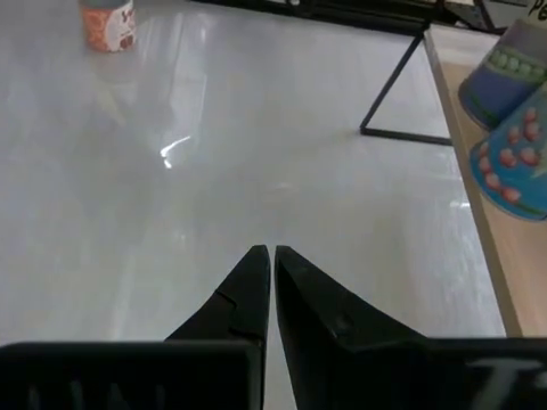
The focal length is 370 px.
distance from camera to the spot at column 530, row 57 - 24.0 centimetres
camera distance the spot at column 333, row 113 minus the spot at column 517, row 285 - 24.6 centimetres
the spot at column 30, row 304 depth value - 29.4 centimetres
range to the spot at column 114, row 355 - 3.3 centimetres
